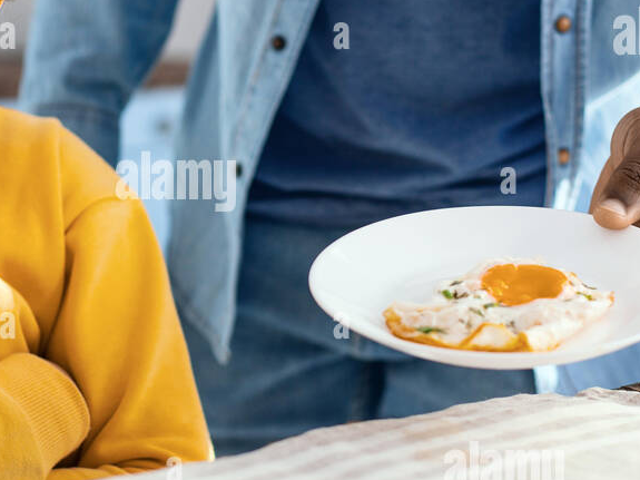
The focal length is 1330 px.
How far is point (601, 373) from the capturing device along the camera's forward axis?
1383 mm

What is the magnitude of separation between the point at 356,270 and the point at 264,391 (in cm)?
52

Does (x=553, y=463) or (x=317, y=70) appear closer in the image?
(x=553, y=463)

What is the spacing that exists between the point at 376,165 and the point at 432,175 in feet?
0.21

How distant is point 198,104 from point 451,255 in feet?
2.10

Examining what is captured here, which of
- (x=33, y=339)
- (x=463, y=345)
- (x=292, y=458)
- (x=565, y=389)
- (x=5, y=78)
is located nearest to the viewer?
(x=292, y=458)

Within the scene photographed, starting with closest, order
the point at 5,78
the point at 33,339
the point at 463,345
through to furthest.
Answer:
1. the point at 463,345
2. the point at 33,339
3. the point at 5,78

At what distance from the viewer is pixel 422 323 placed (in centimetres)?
89

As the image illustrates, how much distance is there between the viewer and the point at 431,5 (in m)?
1.37

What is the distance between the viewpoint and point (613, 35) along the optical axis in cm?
138

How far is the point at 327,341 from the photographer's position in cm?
142

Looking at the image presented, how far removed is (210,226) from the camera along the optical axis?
1.46m

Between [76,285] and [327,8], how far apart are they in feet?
1.71

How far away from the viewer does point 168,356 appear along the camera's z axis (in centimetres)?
104

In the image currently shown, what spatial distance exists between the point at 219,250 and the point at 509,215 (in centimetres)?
49

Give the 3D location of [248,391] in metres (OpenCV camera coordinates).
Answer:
(-0.08, 0.17, 1.46)

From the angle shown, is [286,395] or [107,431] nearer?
[107,431]

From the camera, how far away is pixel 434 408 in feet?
4.41

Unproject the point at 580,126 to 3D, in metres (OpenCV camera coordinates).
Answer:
(0.26, -0.11, 1.36)

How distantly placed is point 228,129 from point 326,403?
31 centimetres

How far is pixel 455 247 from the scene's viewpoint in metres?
1.01

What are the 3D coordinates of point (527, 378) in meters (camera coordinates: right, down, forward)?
(0.20, 0.13, 1.33)
